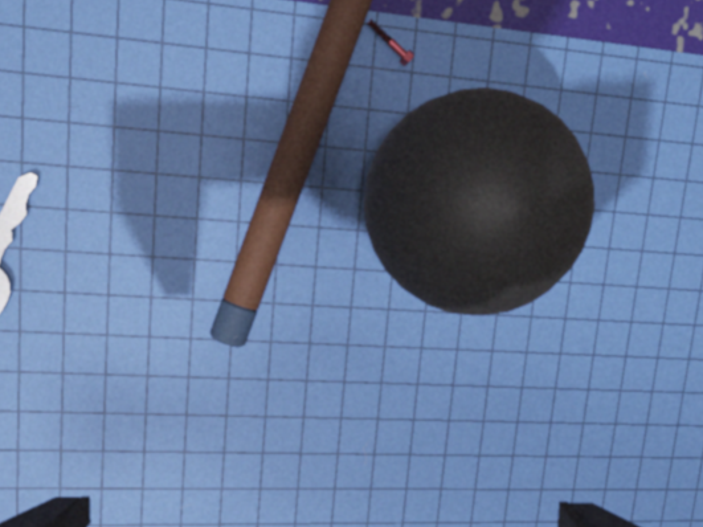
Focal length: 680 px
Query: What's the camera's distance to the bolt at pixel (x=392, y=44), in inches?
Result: 8.7
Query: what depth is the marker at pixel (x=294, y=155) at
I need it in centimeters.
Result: 21.2
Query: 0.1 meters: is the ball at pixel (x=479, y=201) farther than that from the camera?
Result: Yes
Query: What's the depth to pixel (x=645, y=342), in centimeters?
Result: 25.9
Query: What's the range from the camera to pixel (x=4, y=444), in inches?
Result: 8.7
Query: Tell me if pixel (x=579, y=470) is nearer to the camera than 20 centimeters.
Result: No
